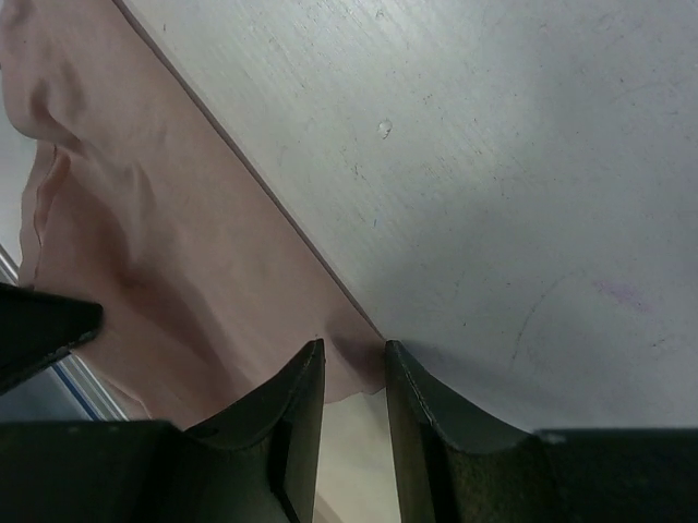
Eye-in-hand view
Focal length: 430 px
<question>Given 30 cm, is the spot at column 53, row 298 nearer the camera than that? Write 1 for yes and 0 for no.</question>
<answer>1</answer>
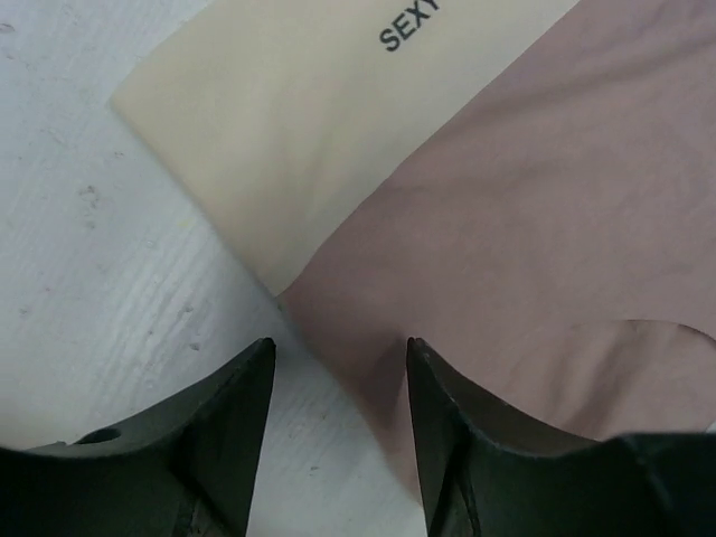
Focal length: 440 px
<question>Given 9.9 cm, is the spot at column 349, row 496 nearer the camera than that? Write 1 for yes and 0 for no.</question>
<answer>0</answer>
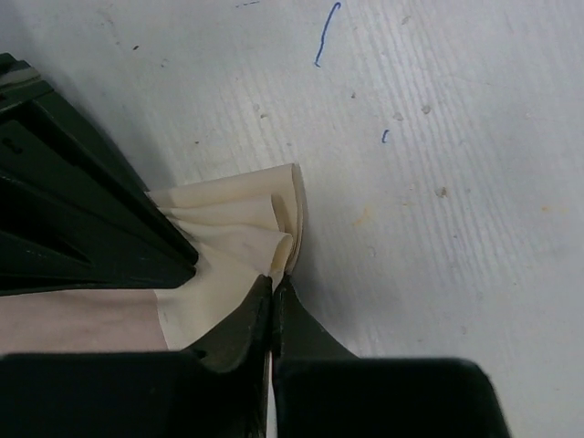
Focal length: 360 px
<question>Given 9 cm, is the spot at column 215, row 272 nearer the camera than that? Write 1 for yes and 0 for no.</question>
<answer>0</answer>
